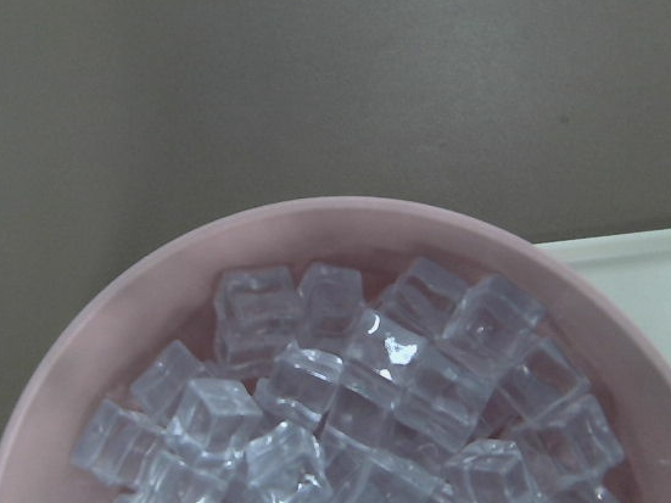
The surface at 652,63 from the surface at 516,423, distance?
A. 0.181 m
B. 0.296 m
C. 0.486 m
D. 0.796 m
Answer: A
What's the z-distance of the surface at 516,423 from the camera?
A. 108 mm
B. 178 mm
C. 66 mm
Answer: B
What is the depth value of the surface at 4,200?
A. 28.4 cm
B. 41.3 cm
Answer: A
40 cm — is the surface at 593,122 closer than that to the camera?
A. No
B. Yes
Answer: B
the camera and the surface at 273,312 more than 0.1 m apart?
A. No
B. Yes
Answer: B
